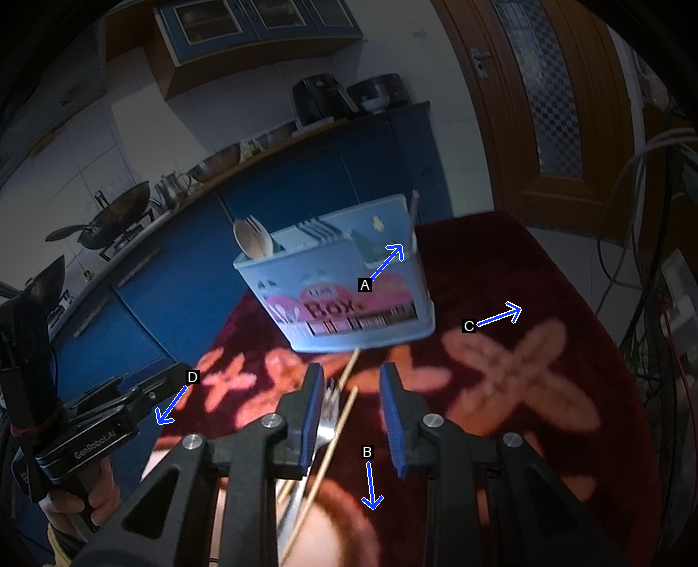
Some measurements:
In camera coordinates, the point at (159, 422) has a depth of 59.8 cm.
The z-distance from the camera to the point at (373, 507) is 16.2 cm.
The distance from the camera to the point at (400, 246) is 28.6 cm.
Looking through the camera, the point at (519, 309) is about 26.2 cm away.
